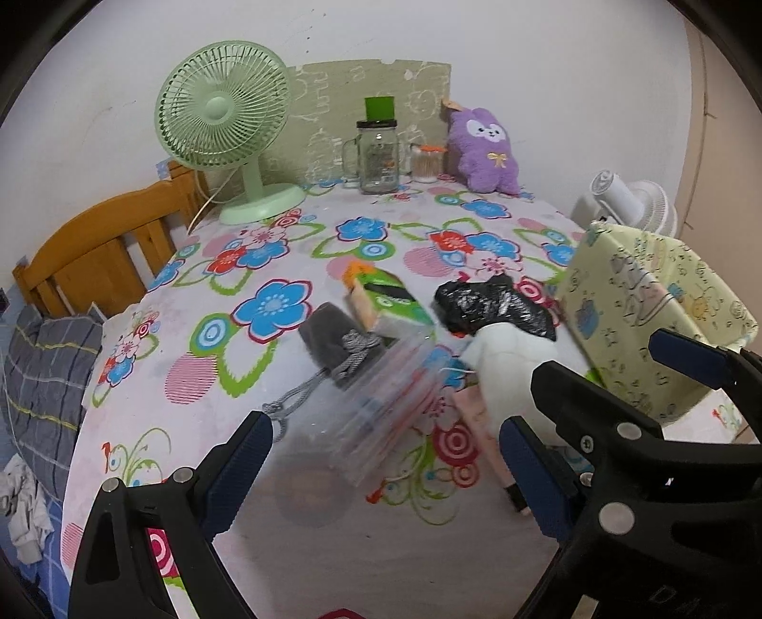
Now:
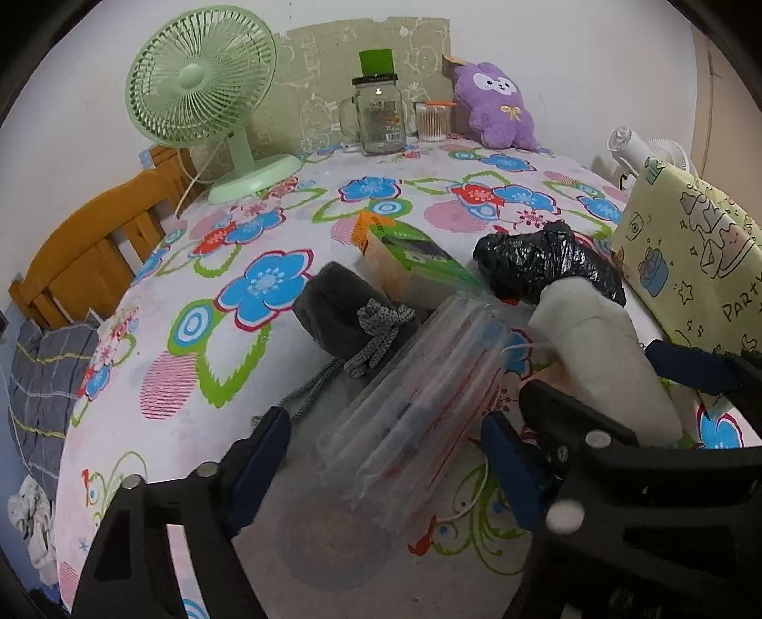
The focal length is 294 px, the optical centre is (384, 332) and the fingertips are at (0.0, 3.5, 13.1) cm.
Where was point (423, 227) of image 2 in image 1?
[399, 271]
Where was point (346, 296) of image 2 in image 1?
[336, 326]
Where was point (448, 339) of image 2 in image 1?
[401, 359]
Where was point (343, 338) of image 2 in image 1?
[332, 354]
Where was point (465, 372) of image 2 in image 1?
[409, 381]
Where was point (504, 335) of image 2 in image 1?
[444, 359]
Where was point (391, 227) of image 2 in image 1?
[372, 275]
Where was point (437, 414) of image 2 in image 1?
[387, 407]
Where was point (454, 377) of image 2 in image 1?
[402, 384]
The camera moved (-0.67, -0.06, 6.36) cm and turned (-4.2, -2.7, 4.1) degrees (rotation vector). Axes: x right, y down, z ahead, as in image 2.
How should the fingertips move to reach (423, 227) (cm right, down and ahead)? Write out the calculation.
In image 1: (399, 271)
Lens distortion: too large to triangulate
Estimated depth ≈ 23.6 cm
Right of the camera ≈ 3.4 cm
Down from the camera ≈ -8.9 cm
From the fingertips = (right, down, depth) − fingertips = (3.4, -8.9, 23.6) − (0.0, 3.5, 13.1) = (3.4, -12.4, 10.5) cm
Between the fingers? no
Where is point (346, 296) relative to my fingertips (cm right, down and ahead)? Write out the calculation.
In image 1: (336, 326)
Lens distortion: too large to triangulate
Estimated depth ≈ 11.4 cm
Right of the camera = (x − centre x) × depth ÷ focal length = (346 − 384) × 11.4 ÷ 294 = -1.5 cm
Down from the camera = (y − centre y) × depth ÷ focal length = (296 − 332) × 11.4 ÷ 294 = -1.4 cm
From the fingertips = (right, down, depth) − fingertips = (-1.5, -1.4, 11.4) − (0.0, 3.5, 13.1) = (-1.5, -4.9, -1.7) cm
Between the fingers? no
